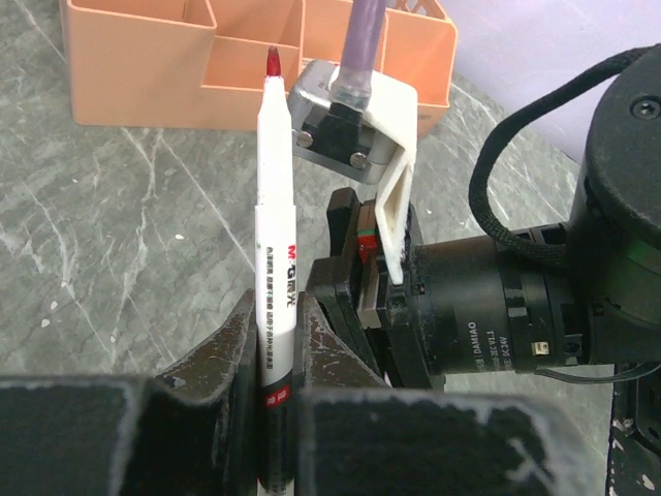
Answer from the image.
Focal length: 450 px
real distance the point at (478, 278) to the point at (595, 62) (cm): 52
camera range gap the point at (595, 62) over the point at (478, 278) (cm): 38
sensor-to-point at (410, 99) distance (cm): 15
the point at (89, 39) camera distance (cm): 25
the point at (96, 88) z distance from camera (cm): 28
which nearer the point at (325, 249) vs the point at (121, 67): point at (121, 67)
